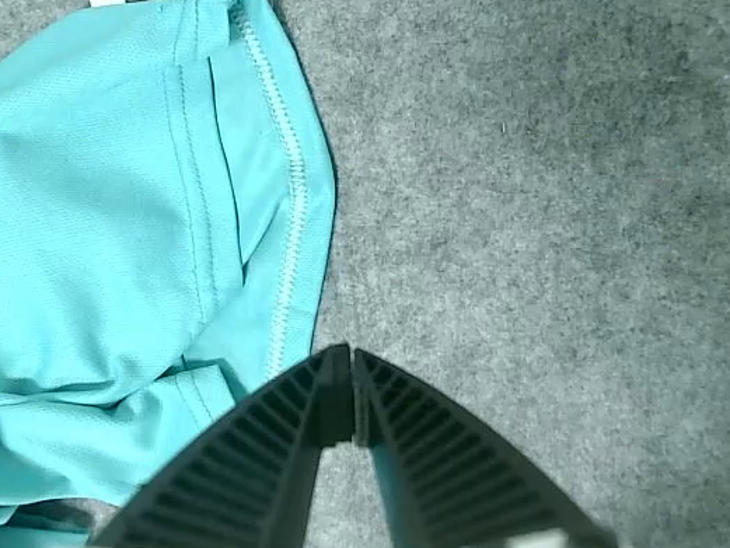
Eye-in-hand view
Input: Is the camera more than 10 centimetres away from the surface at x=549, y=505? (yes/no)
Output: no
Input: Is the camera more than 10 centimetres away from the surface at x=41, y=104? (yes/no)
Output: yes
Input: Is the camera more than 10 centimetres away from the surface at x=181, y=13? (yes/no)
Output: yes
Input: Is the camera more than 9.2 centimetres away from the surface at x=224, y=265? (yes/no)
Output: yes
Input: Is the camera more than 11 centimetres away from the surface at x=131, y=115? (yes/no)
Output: yes
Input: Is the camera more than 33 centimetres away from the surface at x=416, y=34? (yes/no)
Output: no
